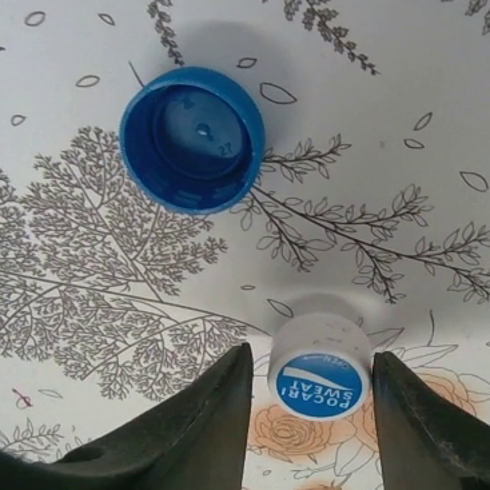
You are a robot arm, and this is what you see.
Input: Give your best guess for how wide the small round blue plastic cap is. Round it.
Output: about 3 centimetres
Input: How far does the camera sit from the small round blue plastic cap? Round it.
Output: about 12 centimetres
